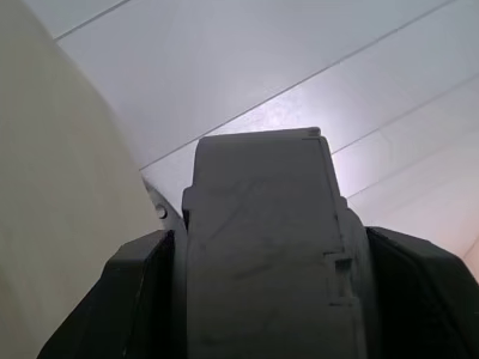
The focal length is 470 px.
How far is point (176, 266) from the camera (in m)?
0.09
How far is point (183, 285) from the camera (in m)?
0.09
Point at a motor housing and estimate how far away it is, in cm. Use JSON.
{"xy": [262, 310], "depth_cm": 7.7}
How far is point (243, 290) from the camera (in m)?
0.08
